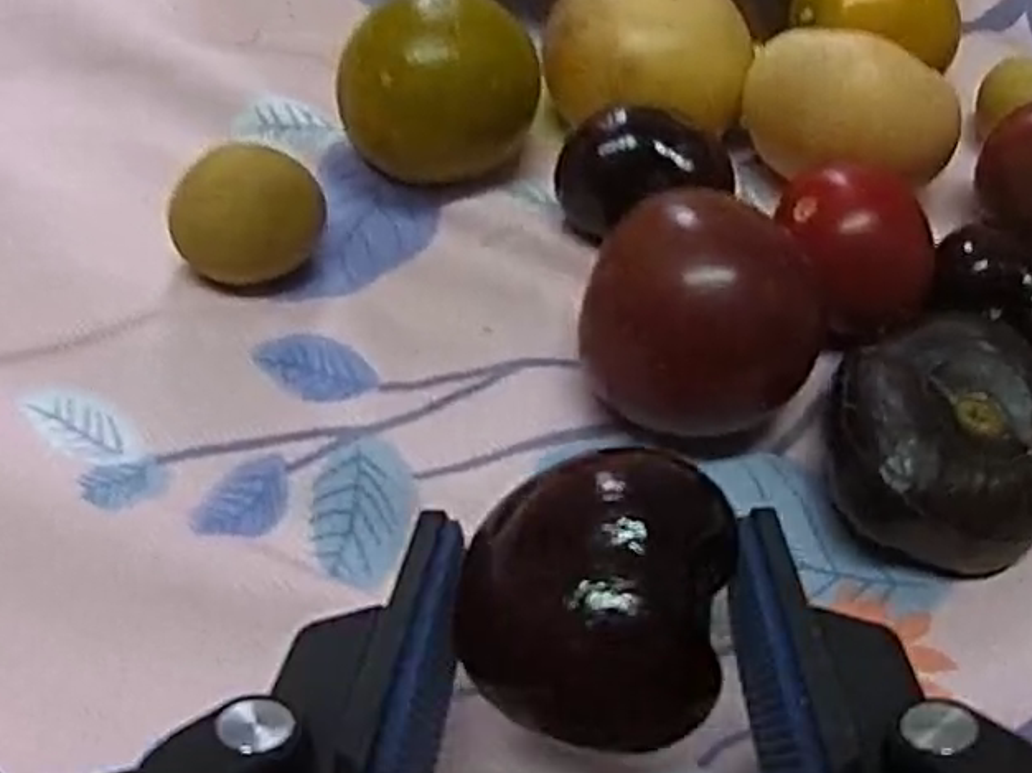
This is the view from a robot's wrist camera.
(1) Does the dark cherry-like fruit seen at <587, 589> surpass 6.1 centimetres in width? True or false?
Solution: False
